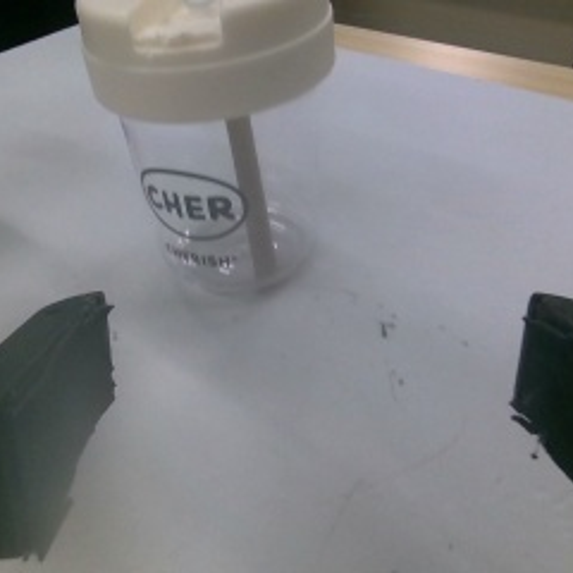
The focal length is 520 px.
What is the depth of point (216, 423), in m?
0.177
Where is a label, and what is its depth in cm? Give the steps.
Pixel: (199, 206)
Edge pixels: (147, 198), (243, 216)
Apparent span = √((243 - 147)² + (216 - 198)²) = 98 px
Physical span ≈ 3.6 cm
Depth = focal length × physical span / apparent span = 520 × 3.6 / 98 = 19.1 cm
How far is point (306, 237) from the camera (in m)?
0.243
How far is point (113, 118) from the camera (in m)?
0.357
